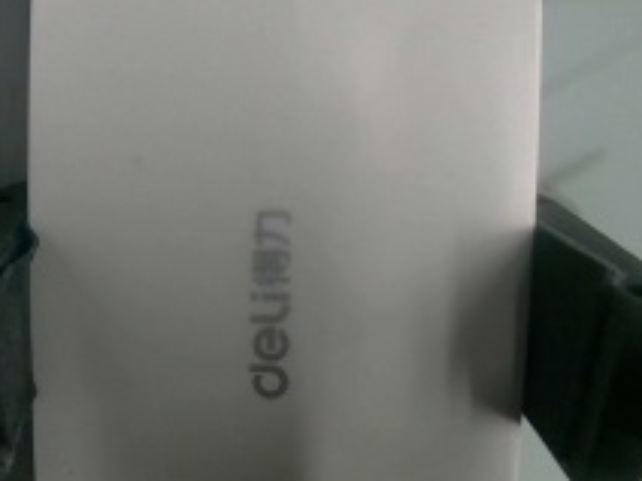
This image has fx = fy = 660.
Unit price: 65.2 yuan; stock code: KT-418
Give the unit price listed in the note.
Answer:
65.2 yuan
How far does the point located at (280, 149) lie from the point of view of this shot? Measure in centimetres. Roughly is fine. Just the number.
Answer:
8
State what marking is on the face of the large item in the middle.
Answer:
Sideways "deli 得力" logo
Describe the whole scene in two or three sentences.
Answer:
A smooth, light grey, flat-faced object fills most of the view, with a sideways "deli" logo and Chinese characters on it. Dark gripper fingers are on its left and right sides. The background is a plain pale grey, and the picture is slightly blurry.
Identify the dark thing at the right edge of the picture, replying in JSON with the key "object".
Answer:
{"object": "gripper finger"}
